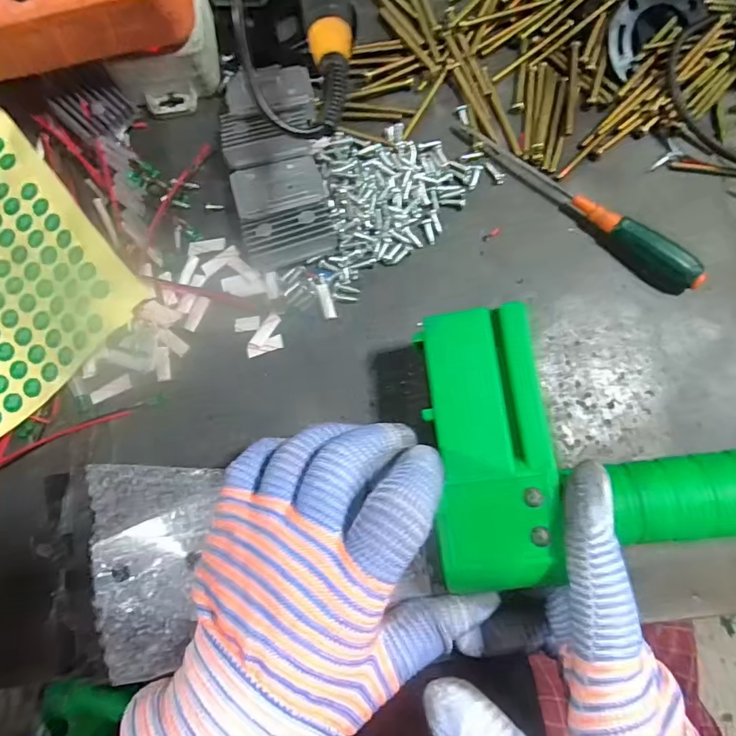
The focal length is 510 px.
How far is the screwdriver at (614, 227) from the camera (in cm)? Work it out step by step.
Opposite edges: (489, 142), (696, 287)
Actual size across the view ~ 13.3 cm
Size in the image = sqrt((696 - 489)**2 + (287 - 142)**2) = 253 px
Depth = focal length * actual size / size in the image = 510 * 13.3 / 253 = 26.8 cm
